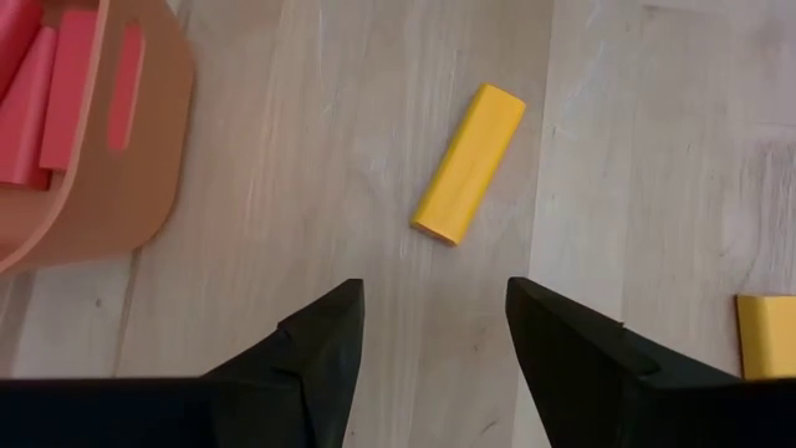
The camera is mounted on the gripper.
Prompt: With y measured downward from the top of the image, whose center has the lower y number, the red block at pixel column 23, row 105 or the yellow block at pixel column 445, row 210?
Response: the red block

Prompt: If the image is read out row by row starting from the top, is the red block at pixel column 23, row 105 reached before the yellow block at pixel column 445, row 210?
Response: yes

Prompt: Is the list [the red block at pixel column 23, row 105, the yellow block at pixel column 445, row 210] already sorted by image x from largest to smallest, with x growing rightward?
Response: no

